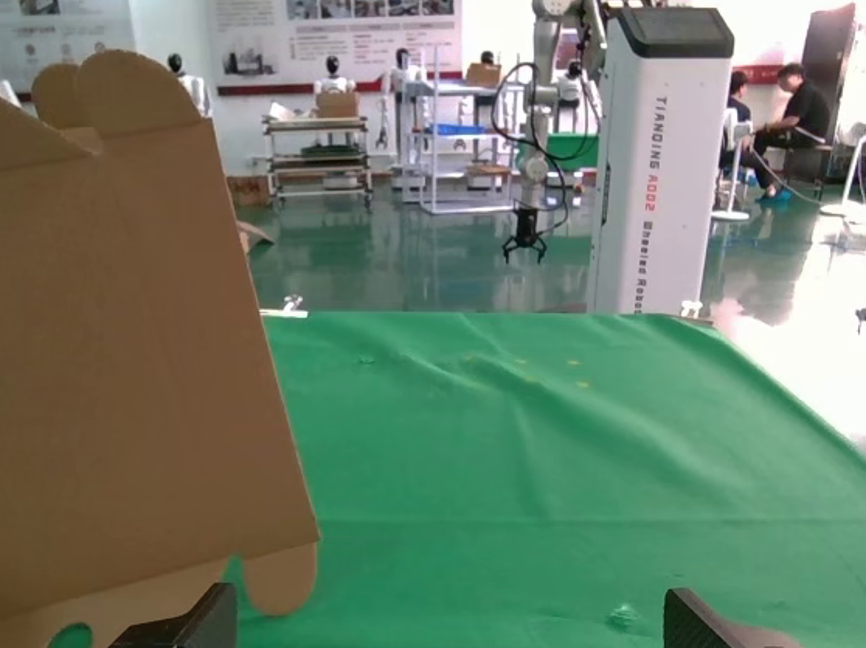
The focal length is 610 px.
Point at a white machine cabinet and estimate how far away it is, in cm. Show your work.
Pixel: (658, 155)
Edges: (599, 153), (717, 168)
Apparent span = √((717 − 599)² + (168 − 153)²) = 119 px
Physical span ≈ 34.9 cm
Depth = focal length × physical span ÷ apparent span = 610 × 34.9 ÷ 119 = 178.9 cm
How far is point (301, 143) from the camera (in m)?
6.060
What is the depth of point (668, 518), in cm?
44.0
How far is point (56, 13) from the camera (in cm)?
614.4
